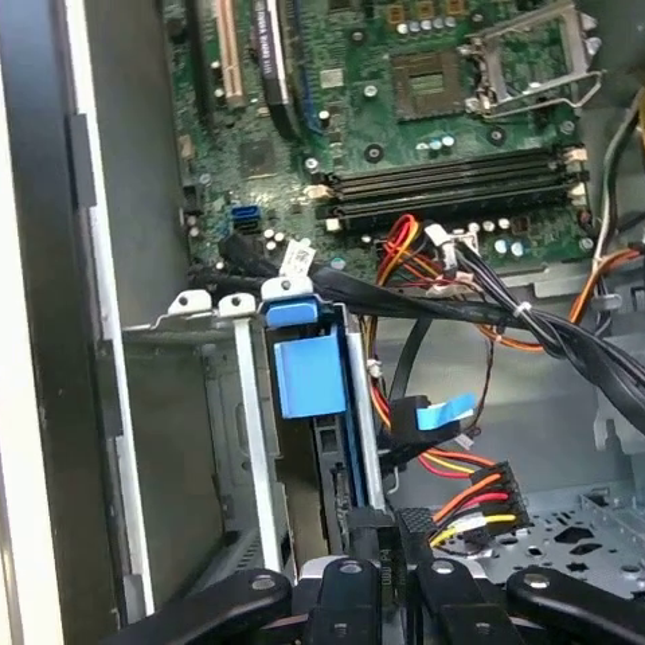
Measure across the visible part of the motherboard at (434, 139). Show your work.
Real size ≈ 24.4 cm
Opposite edges: (178, 139), (578, 139)
Apparent size = 578 − 178 = 400 px
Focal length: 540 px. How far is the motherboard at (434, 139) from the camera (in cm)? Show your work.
Depth = focal length × real size ÷ apparent size = 540 × 24.4 ÷ 400 = 32.9 cm
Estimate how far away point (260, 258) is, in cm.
26.1
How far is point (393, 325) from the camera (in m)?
0.336
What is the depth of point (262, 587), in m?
0.103
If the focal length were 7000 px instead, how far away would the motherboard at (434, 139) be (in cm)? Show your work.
Depth = focal length × real size ÷ apparent size = 7000 × 24.4 ÷ 400 = 427.0 cm
